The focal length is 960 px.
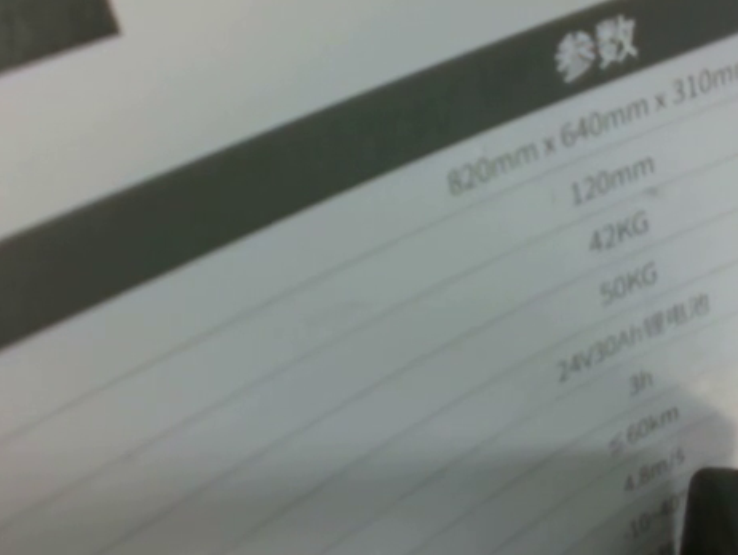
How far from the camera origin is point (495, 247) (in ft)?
0.315

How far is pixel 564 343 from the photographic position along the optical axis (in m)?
0.102

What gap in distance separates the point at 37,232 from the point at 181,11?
0.069 ft

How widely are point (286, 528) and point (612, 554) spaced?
0.138ft

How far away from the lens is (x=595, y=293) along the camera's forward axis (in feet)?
0.337

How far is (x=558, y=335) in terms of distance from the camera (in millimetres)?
101

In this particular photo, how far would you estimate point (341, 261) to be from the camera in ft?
0.290

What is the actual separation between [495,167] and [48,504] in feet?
0.167

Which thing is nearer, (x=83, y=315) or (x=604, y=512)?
(x=83, y=315)

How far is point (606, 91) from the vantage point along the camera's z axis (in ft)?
0.326

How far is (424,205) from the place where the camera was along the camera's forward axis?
9.1 cm

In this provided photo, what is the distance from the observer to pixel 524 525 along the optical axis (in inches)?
4.08

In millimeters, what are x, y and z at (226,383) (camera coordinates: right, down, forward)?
(-13, 9, 85)

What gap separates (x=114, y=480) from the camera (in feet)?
0.268

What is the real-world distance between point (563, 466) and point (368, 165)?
41 millimetres

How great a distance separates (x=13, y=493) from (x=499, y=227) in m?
0.050

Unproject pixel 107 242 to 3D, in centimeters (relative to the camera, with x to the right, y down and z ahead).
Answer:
(-2.1, -0.3, 7.9)

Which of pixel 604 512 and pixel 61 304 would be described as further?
pixel 604 512

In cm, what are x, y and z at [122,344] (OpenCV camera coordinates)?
(-2.1, 0.6, 8.0)

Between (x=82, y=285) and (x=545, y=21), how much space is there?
50 mm
